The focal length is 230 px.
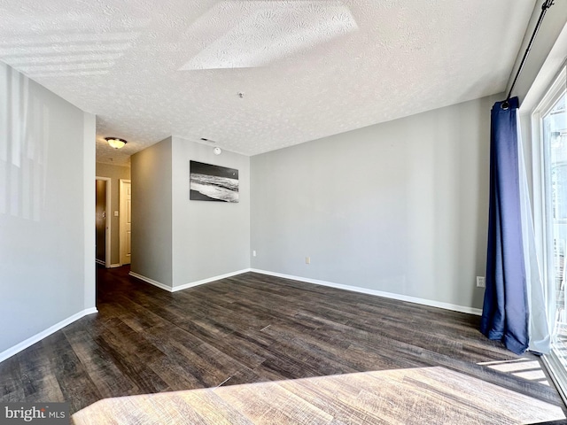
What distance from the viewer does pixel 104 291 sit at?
3.60 metres

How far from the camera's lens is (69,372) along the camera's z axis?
1.71 metres

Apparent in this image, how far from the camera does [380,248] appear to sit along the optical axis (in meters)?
3.32

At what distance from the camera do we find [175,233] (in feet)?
12.0

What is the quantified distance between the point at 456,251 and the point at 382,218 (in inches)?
37.4

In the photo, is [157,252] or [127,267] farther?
[127,267]

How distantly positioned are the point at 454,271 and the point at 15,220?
460 centimetres

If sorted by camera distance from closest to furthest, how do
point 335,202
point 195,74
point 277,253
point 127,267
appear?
point 195,74, point 335,202, point 277,253, point 127,267

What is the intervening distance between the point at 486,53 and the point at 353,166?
190 cm

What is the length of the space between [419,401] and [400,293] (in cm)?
188

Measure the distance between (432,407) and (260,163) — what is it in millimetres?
4372

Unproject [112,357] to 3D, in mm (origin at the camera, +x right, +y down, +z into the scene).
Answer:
(-1432, 1216, 1891)

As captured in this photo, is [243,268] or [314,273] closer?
[314,273]

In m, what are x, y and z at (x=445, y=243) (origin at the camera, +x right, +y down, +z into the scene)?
(2.03, 0.38, 2.83)

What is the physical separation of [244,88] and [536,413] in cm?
329

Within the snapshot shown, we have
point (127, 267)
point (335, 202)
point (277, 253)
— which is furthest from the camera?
point (127, 267)

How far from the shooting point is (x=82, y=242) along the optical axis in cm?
275

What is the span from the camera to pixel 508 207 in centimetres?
205

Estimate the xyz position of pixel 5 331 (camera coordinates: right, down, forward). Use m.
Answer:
(-2.34, 1.00, 1.89)

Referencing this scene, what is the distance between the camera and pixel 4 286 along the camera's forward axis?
6.27ft

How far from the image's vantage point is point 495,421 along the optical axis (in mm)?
1295

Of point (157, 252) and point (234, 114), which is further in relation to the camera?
point (157, 252)

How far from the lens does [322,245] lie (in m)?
3.94
